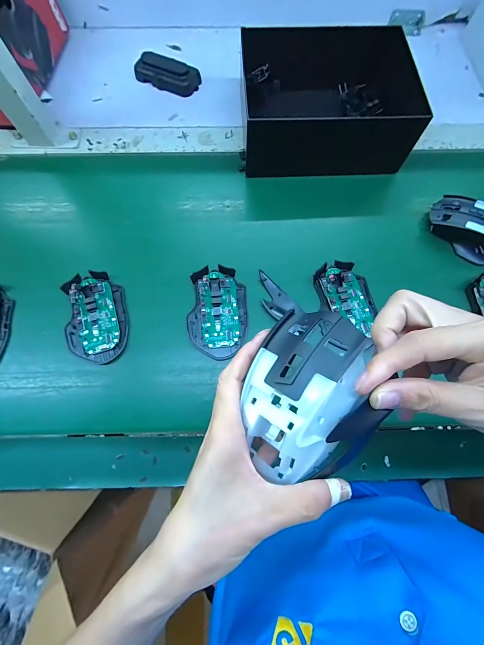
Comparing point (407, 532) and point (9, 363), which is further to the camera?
point (9, 363)

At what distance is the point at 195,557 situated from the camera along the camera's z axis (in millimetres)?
150

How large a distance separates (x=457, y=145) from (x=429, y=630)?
590mm

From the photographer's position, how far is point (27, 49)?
431 mm

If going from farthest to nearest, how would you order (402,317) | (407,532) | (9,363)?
(9,363) > (407,532) > (402,317)

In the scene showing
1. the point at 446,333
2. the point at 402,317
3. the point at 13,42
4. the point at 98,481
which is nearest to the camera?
the point at 446,333

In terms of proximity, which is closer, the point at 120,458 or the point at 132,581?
the point at 132,581

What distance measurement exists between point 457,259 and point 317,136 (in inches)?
10.15

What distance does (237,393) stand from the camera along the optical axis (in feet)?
0.621

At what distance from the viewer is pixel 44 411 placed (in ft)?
1.091

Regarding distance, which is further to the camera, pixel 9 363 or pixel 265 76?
pixel 265 76

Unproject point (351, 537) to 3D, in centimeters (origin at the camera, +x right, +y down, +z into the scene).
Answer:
(8.8, 17.5, 23.7)

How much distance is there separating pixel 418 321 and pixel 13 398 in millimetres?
409

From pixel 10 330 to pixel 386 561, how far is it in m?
0.445

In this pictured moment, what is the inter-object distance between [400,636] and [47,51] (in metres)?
0.792

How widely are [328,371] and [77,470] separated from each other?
0.997 feet

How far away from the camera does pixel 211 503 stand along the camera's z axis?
0.159 m

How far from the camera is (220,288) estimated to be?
1.213 feet

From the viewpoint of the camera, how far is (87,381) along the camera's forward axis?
0.342 m

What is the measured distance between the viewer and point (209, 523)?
0.155 m

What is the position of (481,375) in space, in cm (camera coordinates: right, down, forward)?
(12.8, 2.8, 15.6)

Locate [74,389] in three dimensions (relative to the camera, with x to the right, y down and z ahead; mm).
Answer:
(-194, 78, 339)

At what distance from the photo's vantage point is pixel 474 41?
51.0cm
